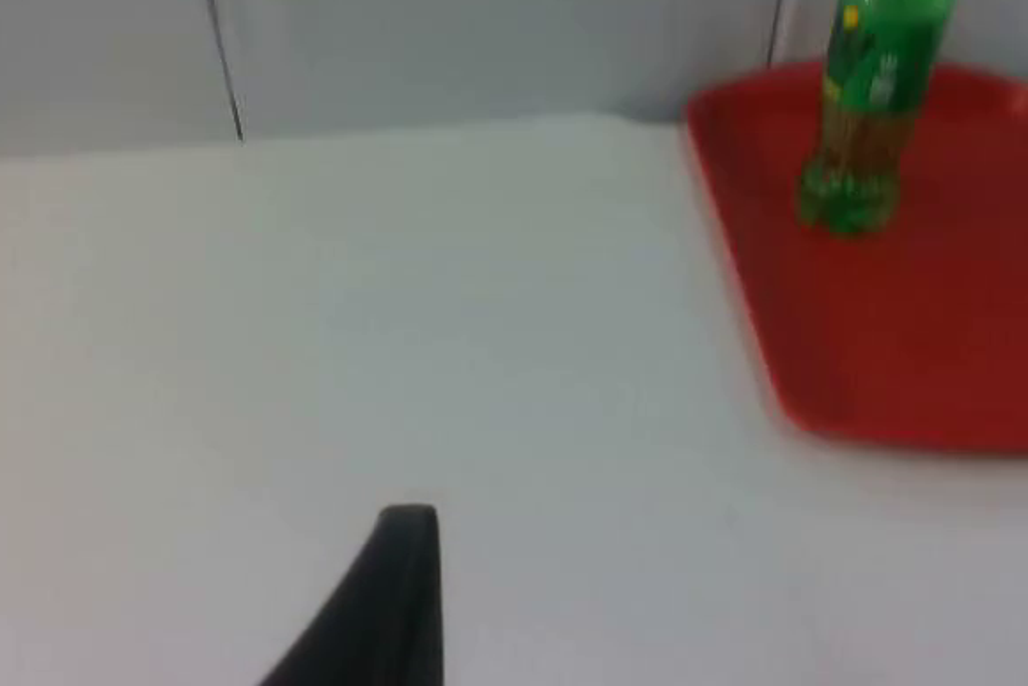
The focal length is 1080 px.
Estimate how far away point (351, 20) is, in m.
0.74
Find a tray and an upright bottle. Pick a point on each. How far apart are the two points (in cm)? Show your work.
Tray: at (904, 316), depth ≈ 62.7 cm
Upright bottle: at (872, 48), depth ≈ 60.4 cm
Gap in the image plane ≈ 15.1 cm
Depth gap = 62.7 − 60.4 = 2.3 cm
Distance = √(gap in the image plane² + depth gap²) = √(15.1² + 2.3²) = 15.3 cm
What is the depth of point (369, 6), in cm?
74.1
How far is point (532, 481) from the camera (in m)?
0.54
